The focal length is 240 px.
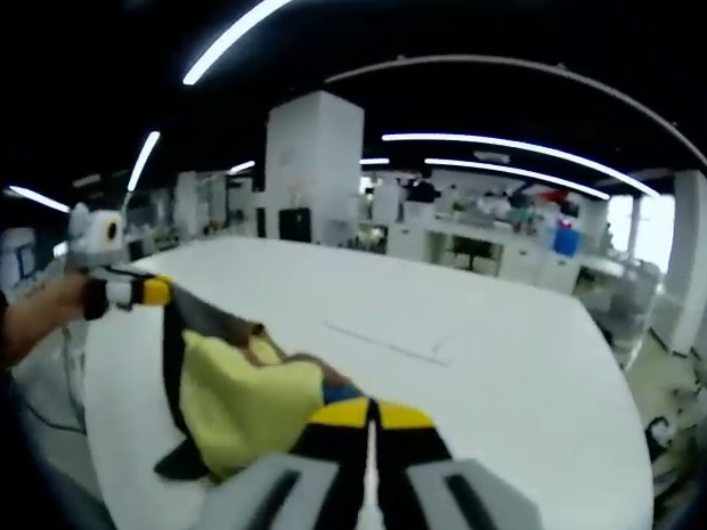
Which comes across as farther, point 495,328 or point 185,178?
point 185,178

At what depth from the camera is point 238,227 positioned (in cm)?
544.2

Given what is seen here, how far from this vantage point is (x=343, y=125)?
2.903 m

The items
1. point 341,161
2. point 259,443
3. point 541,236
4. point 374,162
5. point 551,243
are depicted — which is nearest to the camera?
point 259,443

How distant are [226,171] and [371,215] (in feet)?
15.616

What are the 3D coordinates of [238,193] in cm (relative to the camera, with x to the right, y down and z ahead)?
(-296.7, -191.6, 551.5)

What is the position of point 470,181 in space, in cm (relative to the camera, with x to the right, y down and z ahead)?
(303.0, -228.1, 552.7)

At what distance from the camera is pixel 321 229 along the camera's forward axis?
2.910 meters

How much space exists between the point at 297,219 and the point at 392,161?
13.489 feet

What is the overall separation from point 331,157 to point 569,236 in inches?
112.97

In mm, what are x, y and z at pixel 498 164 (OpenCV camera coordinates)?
(3661, -2709, 4960)

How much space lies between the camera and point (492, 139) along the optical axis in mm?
3698

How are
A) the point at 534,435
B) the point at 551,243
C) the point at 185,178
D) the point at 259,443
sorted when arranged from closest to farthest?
the point at 259,443 < the point at 534,435 < the point at 551,243 < the point at 185,178

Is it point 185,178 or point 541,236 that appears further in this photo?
point 185,178

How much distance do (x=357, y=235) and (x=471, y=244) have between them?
1.540 metres

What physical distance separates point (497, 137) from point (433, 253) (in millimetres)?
3257

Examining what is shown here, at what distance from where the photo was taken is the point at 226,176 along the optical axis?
17.253 ft

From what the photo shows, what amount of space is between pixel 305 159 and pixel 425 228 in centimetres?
168.0

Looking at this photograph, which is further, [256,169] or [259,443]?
[256,169]

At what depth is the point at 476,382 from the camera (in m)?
0.324

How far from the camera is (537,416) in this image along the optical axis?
0.225 m

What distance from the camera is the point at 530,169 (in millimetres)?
4529

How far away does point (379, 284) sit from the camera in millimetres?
762
